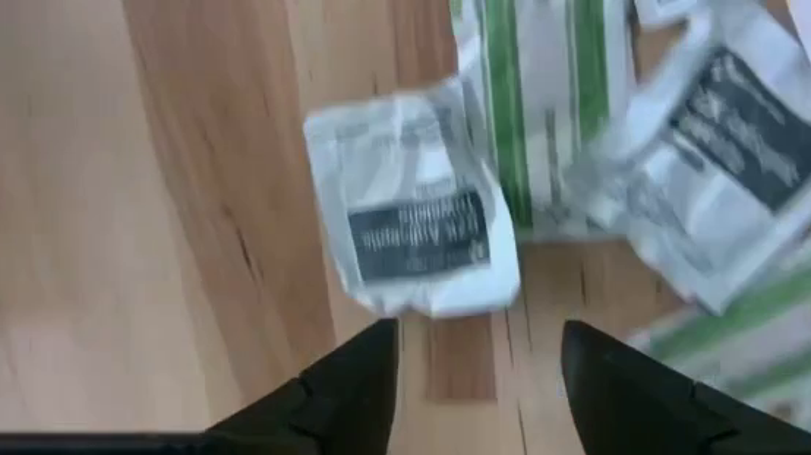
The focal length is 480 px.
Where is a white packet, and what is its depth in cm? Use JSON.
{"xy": [710, 174], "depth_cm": 10.9}
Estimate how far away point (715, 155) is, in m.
0.108
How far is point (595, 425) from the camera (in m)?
0.088
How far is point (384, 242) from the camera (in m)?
0.124
